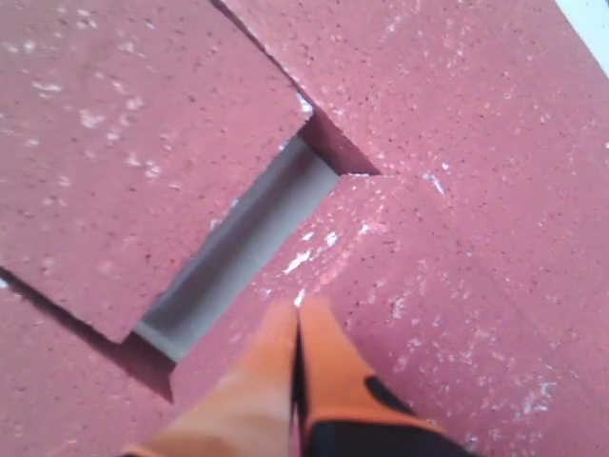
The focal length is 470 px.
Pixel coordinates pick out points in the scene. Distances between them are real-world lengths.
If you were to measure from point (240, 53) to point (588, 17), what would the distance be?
22.2 cm

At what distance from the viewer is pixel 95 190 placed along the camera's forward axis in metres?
0.17

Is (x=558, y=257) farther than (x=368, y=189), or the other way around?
(x=558, y=257)

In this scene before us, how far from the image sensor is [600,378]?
242 millimetres

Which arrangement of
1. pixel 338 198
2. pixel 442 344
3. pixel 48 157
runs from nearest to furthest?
pixel 48 157 → pixel 442 344 → pixel 338 198

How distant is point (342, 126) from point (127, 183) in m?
0.09

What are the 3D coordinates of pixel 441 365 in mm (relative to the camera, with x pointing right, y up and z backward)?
(54, -62, -187)

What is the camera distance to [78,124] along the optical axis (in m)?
0.17

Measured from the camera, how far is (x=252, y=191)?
233 mm

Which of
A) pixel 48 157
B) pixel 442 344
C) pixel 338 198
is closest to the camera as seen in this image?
pixel 48 157

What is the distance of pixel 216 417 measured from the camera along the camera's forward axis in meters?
0.07

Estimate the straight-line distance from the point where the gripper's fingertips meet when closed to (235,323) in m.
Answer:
0.09

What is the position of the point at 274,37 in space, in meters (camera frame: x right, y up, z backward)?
(-0.011, 0.066, -0.183)

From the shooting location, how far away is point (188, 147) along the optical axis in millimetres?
177

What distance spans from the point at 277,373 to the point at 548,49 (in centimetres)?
21.1

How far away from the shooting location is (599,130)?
233mm

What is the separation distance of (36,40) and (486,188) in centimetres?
18.8

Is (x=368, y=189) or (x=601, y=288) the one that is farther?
(x=601, y=288)

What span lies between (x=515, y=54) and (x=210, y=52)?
0.14 metres

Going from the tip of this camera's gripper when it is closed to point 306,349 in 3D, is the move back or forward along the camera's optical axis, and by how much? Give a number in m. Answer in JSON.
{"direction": "back", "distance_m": 0.030}

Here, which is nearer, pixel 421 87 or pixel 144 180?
pixel 144 180

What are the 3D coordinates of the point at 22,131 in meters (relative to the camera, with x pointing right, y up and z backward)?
(-0.095, 0.026, -0.161)

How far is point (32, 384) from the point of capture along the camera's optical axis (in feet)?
0.54

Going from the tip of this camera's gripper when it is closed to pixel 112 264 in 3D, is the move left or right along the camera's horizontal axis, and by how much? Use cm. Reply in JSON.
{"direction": "left", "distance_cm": 6.9}

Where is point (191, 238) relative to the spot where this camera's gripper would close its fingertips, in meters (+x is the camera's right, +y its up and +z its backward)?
(-0.042, 0.020, -0.060)

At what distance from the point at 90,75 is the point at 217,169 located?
0.177ft

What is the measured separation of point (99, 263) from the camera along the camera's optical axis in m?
0.17
